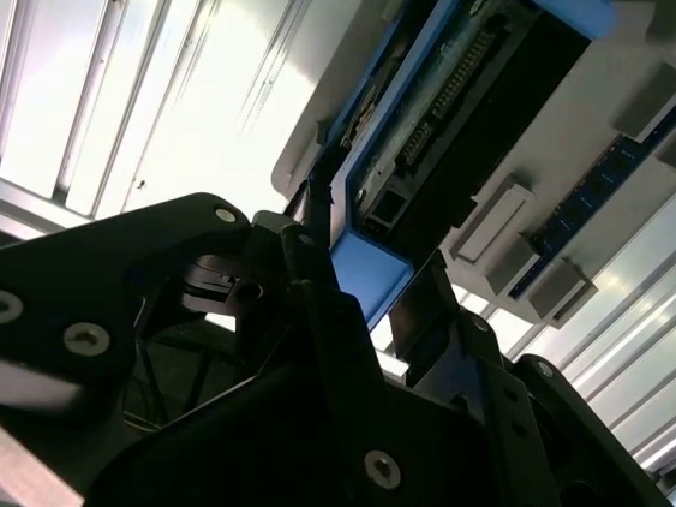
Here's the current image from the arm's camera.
> In this picture, how far from the camera is the point at (675, 189) in centimeters?
28.4
> Could you figure out which of the point at (378, 69) and the point at (514, 137) is farther away?
point at (378, 69)
> If I'm looking through this camera, how far away is the point at (422, 189) in centimeters?
11.8
> How far is the point at (611, 382) from where the picture was taken in centimeters?
36.0
> Please report the distance between the lens and the point at (488, 320). Give it in centimeters.
33.2
> How far away from the viewer does the point at (157, 222) sit in centimeters?
9.2
> Not the pixel distance, the real one: how far is the point at (378, 69) from the point at (422, 189) in centimeters?
10.6
